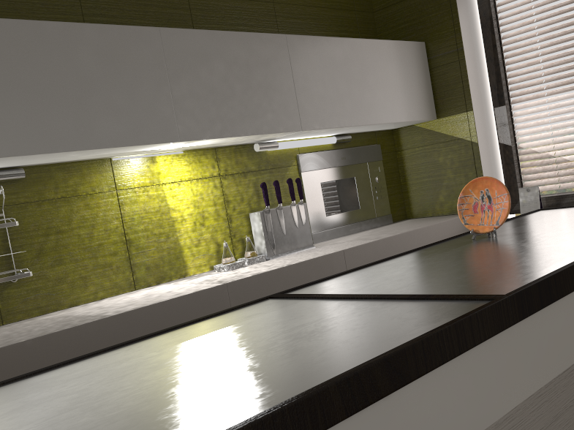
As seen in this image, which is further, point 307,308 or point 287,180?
point 287,180

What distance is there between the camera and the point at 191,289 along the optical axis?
7.81 ft

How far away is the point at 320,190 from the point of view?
3.40 m

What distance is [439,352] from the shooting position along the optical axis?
986 millimetres

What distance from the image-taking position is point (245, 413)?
79 cm

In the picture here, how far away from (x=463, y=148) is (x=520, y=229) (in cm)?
153

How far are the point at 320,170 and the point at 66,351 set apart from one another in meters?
1.78

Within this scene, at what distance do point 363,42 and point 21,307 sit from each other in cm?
198

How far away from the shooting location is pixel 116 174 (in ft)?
8.71

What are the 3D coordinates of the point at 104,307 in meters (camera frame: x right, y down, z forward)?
(-0.65, 0.33, 2.33)

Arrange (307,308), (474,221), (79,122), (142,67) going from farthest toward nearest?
(142,67)
(79,122)
(474,221)
(307,308)

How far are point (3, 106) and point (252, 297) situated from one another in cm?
107

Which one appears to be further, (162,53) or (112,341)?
(162,53)

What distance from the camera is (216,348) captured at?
1.17m

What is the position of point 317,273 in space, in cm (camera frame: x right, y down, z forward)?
(13, 24, 271)

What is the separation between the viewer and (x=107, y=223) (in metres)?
2.61

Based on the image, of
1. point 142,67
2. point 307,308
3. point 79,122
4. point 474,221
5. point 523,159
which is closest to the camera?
point 307,308

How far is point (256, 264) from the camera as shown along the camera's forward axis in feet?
9.38

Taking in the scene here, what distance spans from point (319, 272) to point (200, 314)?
61 centimetres

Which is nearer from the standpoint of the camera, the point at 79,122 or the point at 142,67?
the point at 79,122

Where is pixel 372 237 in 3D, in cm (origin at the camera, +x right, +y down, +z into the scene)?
(42, 11, 316)

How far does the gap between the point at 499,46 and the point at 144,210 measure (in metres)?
2.09

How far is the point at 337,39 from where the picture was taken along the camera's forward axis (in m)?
3.11
